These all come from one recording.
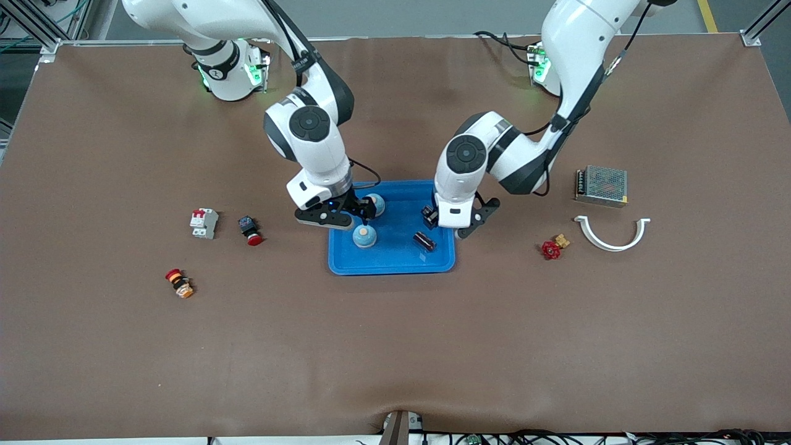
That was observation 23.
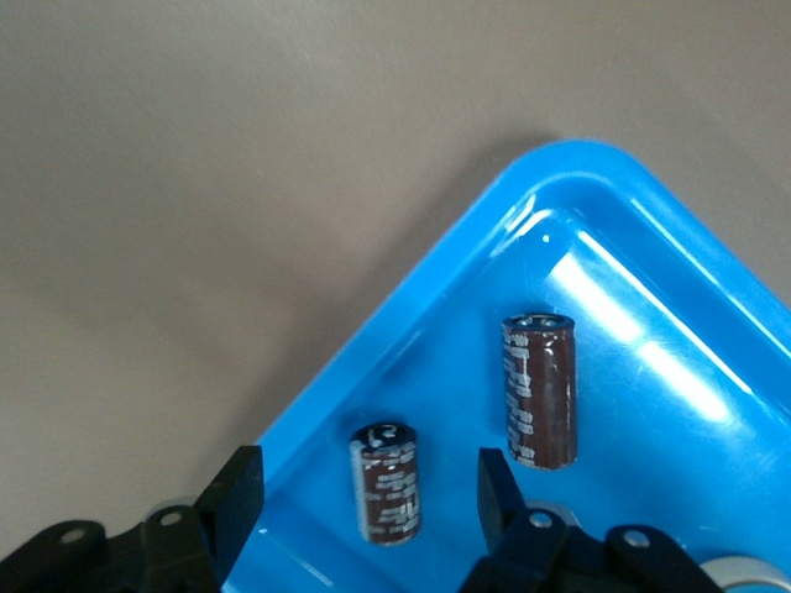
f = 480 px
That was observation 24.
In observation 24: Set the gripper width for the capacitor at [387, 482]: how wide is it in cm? 2.6 cm
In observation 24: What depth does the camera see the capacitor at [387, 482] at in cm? 20.0 cm
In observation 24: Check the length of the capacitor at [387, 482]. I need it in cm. 5.1 cm
